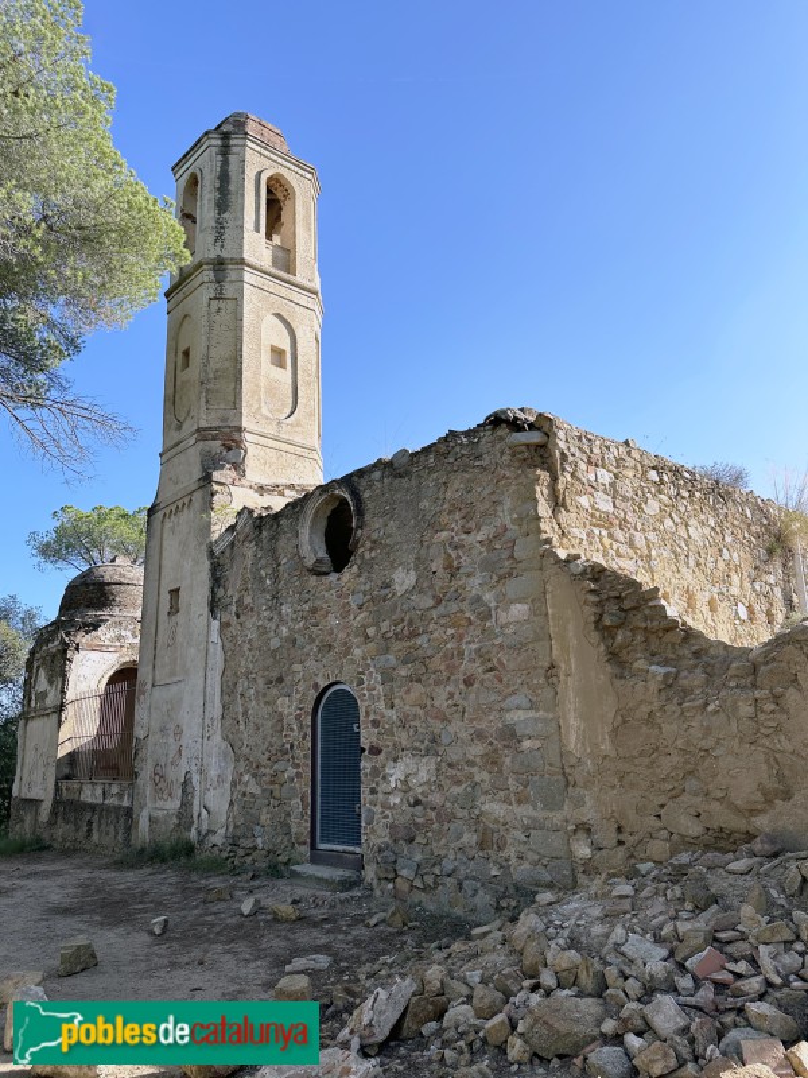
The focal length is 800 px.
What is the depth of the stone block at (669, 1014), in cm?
349.6
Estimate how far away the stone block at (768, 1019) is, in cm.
335.2
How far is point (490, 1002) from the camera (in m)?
4.09
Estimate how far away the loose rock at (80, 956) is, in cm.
578.1
